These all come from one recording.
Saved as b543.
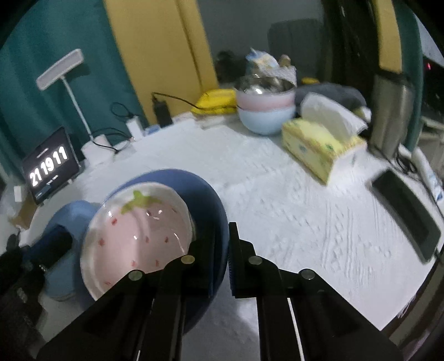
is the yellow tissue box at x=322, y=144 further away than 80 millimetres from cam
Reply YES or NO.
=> YES
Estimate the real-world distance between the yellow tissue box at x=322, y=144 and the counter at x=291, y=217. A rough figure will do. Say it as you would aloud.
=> one hundred three millimetres
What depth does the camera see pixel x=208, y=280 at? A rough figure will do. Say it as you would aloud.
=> sixty-seven millimetres
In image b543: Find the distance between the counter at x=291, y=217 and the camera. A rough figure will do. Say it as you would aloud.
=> one hundred ninety-three millimetres
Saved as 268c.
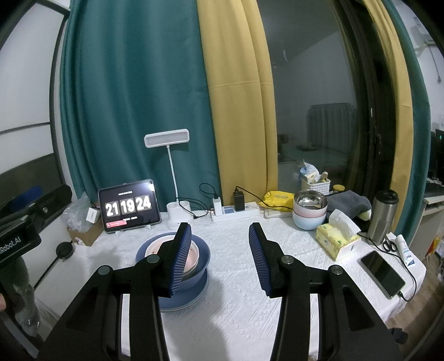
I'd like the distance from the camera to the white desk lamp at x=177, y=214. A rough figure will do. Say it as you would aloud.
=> six hundred thirty-three millimetres
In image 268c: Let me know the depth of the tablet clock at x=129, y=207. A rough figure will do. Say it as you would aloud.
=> six hundred three millimetres
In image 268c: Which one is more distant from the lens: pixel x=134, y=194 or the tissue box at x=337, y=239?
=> pixel x=134, y=194
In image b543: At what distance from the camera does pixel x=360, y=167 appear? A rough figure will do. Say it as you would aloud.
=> two hundred twelve millimetres
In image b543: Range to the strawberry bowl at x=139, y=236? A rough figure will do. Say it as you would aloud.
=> one hundred sixty-one millimetres
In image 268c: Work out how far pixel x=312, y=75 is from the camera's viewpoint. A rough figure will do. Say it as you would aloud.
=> eight hundred fifteen millimetres
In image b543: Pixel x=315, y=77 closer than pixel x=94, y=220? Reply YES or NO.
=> NO
